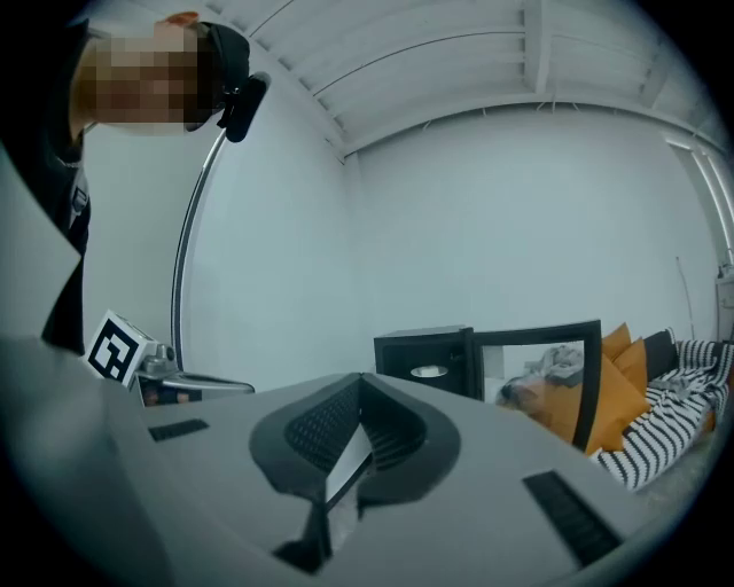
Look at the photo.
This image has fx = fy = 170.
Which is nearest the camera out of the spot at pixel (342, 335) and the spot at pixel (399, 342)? spot at pixel (399, 342)
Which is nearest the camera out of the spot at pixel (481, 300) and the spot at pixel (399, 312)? spot at pixel (481, 300)
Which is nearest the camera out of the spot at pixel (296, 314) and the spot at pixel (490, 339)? spot at pixel (490, 339)
